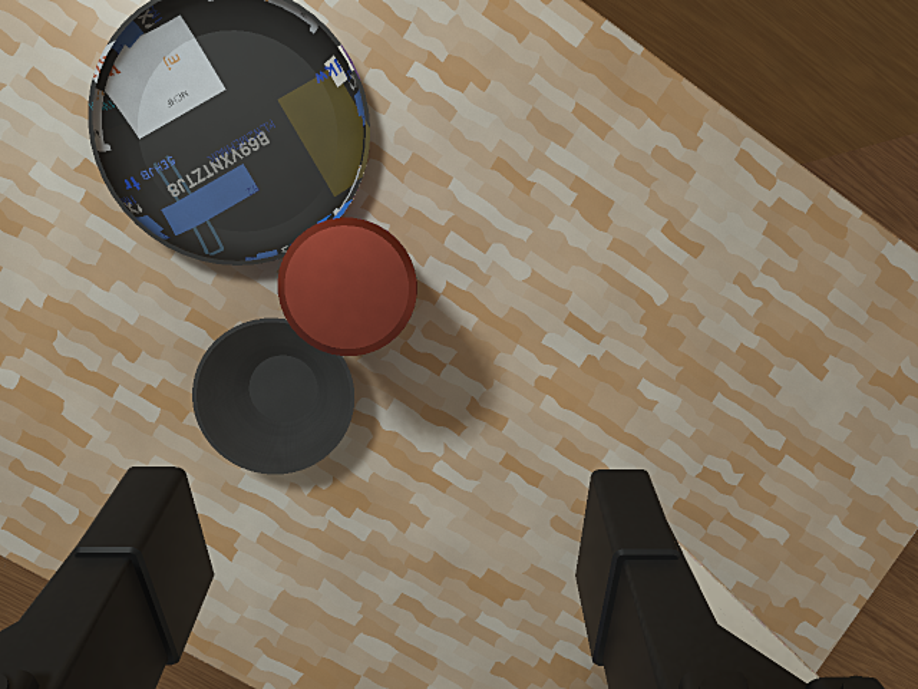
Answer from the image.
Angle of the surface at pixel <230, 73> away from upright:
90 deg
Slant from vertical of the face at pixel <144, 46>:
61 deg
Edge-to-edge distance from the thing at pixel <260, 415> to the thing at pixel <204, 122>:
36 mm
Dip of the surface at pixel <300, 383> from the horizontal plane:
0 deg
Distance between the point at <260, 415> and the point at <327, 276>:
161 mm
